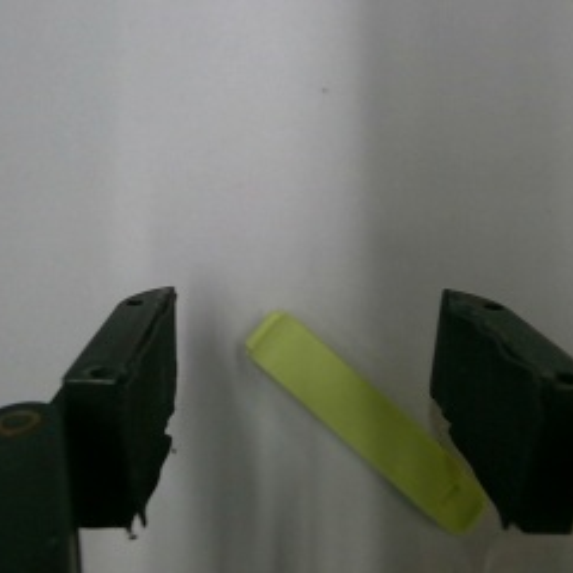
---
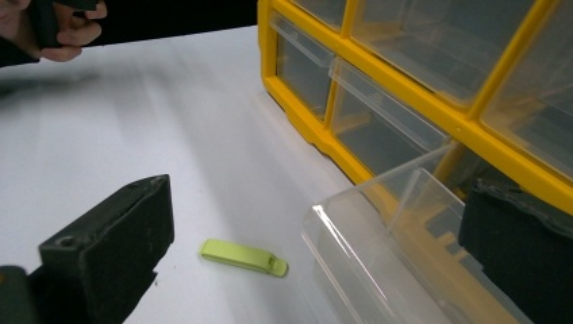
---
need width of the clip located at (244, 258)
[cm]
About 1.5 centimeters
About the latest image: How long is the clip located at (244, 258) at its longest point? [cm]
About 6.8 centimeters
